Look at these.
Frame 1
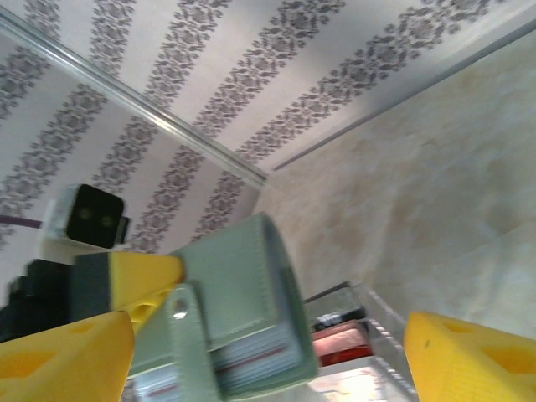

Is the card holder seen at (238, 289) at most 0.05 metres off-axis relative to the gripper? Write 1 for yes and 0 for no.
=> 1
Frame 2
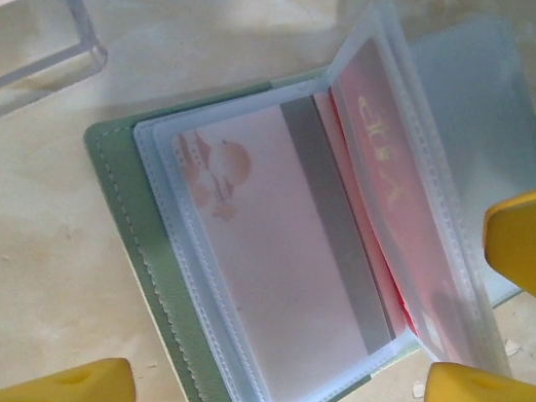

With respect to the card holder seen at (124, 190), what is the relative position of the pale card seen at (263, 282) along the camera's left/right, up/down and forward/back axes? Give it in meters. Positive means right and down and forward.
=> +0.036, +0.025, +0.010
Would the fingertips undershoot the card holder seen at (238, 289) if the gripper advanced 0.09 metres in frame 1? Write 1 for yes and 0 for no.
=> 0
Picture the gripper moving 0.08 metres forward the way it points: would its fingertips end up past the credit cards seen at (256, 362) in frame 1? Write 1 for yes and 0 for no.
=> 1
